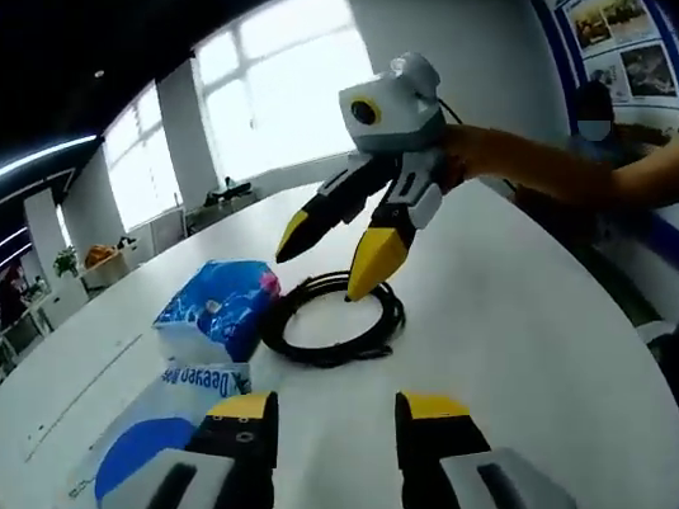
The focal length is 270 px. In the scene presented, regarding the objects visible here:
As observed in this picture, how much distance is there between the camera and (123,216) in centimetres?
375.3

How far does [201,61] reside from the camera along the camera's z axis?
238.2 cm

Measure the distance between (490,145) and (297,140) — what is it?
8.546 feet

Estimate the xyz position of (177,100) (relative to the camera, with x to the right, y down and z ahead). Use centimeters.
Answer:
(-211.5, -203.2, 260.5)

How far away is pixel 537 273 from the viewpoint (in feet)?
0.78

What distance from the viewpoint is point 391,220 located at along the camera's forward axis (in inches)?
6.92

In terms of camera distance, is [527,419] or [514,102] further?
[514,102]

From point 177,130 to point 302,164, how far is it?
1924mm

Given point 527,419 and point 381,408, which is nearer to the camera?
point 527,419

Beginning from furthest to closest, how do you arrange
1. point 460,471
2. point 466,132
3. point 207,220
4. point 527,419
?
point 207,220 → point 466,132 → point 527,419 → point 460,471

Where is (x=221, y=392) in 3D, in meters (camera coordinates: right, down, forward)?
(-0.086, 0.098, 0.161)

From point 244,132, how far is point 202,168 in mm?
735

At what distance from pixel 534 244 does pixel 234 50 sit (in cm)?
340.5

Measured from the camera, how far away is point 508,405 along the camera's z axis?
0.12 meters

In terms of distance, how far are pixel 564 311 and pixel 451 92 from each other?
2232mm

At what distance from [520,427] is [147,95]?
15.309ft

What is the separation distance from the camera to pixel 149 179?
10.768 ft

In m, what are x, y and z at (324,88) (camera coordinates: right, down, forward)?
(-0.152, -1.599, 2.222)

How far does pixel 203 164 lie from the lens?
2876 millimetres

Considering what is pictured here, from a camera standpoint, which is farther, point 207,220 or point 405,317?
point 207,220

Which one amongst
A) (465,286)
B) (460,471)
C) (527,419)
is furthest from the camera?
(465,286)

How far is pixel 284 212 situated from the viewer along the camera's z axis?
0.95 metres

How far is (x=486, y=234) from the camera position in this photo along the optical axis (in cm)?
36.8
